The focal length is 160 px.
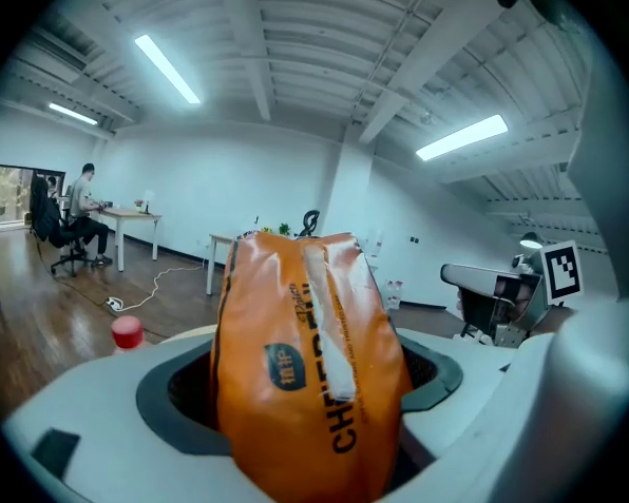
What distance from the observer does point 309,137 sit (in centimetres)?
223.2

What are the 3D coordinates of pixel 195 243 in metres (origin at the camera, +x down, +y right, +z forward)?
(-0.149, -2.061, 2.382)

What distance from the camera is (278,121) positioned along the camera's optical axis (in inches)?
83.72

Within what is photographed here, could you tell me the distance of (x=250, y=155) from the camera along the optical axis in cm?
224.1

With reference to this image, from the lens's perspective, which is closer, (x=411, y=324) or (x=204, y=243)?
(x=411, y=324)

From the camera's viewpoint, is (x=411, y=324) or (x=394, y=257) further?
(x=394, y=257)

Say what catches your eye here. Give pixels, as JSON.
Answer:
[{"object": "orange snack bag", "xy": [307, 366]}]

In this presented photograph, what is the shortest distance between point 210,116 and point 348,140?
2.459 meters

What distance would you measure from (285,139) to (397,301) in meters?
3.177

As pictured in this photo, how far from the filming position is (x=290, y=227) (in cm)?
249.5

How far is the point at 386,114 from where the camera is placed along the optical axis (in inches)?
55.31

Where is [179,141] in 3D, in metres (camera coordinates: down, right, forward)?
(-2.027, -2.434, 2.022)

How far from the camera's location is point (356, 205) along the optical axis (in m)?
2.333

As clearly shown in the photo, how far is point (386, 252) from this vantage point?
2.573 metres

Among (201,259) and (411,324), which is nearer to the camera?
(411,324)

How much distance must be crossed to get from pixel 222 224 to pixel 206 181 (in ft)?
2.593

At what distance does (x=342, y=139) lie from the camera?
2240 mm

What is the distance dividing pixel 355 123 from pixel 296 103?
93.4 cm
